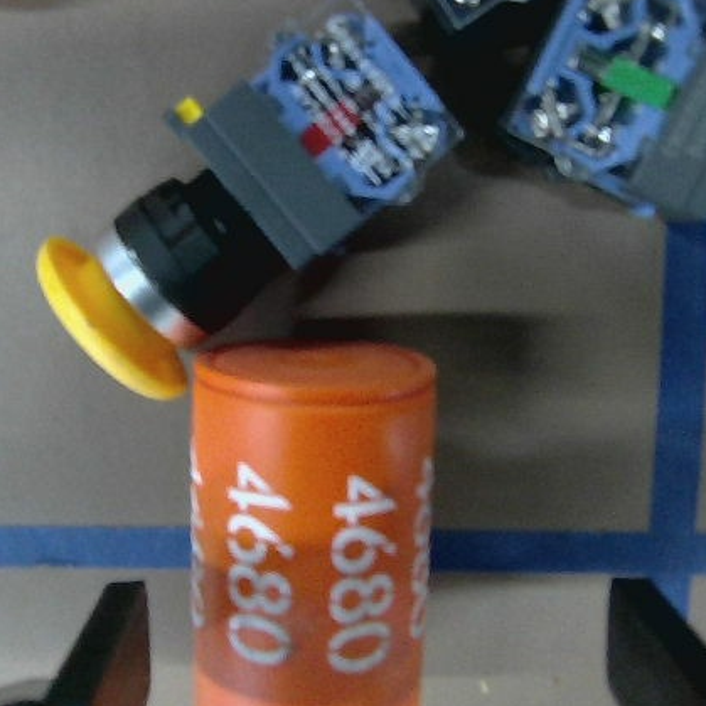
Q1. When the orange cylinder near (x=312, y=445) is pulled away from the yellow-capped button near (x=122, y=342), which side of the orange cylinder near (x=312, y=445) goes last, right or left?
A1. left

Q2. If I crop the image to keep only what lies left of the gripper, will the yellow-capped button near (x=122, y=342) still be in the crop?
A2. yes

